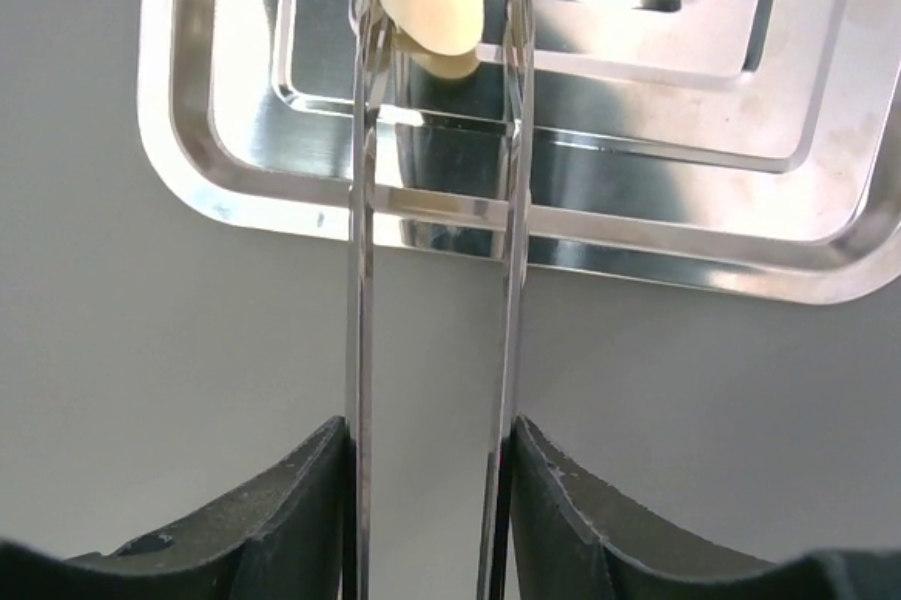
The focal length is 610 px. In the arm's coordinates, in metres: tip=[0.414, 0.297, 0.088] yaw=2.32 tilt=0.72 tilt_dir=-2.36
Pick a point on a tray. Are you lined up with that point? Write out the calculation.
Tray: pixel (733, 139)
Where the gripper would land if lowered straight down: (435, 376)
Gap right in the image ≈ 0.097 m
Gap up in the image ≈ 0.082 m
Image right, in the arm's axes = (cos(yaw), sin(yaw)) = (cos(2.32), sin(2.32)) = (-0.681, 0.732)
Image up, in the arm's axes = (-sin(yaw), cos(yaw)) = (-0.732, -0.681)
Move = gap right * image right + gap up * image up = 0.097 * (-0.681, 0.732) + 0.082 * (-0.732, -0.681) = (-0.126, 0.015) m
New position = tip + move = (0.414, 0.297) + (-0.126, 0.015) = (0.288, 0.312) m
Distance to move = sqrt((-0.126)^2 + 0.015^2) = 0.127 m
Lined up (within 0.02 m)? 0.127 >= 0.02, so no
